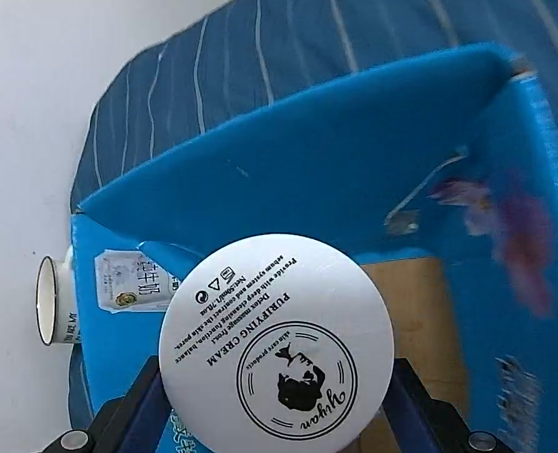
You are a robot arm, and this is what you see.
Input: From where the camera sits, does the point at (464, 387) lie nearer than the point at (24, 9)?
Output: yes
Input: Find the depth of the point at (254, 228). Roughly is fine.
Output: I'd say 24 cm.
Input: In this photo, does the point at (93, 258) lie less than 16 cm from the point the shot was taken from?
Output: no
Input: How far is the point at (204, 31) beyond the point at (537, 24) as seen from the camera? Roughly is fine.
Output: I'd say 17 cm.
Input: I'm wondering how far the point at (537, 24) is from the point at (254, 228). Roughly is fine.
Output: Around 24 cm.
Input: What is the distance between the camera and the point at (313, 299)? Roughly is fine.
Output: Roughly 10 cm.
Input: Please determine how far apart the point at (313, 299) and the point at (464, 387) are. Roughly is fine.
Output: Close to 16 cm.
